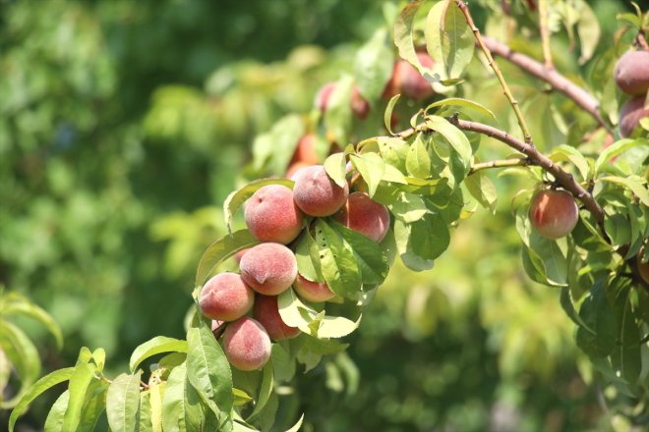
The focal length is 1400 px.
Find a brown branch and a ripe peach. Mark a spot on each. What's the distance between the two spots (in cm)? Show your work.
Brown branch: at (549, 79), depth ~ 183.4 cm
Ripe peach: at (273, 214), depth ~ 138.6 cm
Offset in the image plane ~ 38.9 cm
Depth offset = 183.4 - 138.6 = 44.8 cm
Straight-line distance = sqrt(offset in the image plane**2 + depth offset**2) = sqrt(38.9**2 + 44.8**2) = 59.3 cm
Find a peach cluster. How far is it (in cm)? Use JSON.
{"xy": [277, 263], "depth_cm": 137.2}
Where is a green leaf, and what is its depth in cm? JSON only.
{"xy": [208, 368], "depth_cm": 130.7}
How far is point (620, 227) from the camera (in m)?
1.452
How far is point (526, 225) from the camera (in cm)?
148.3
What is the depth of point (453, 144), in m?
1.354
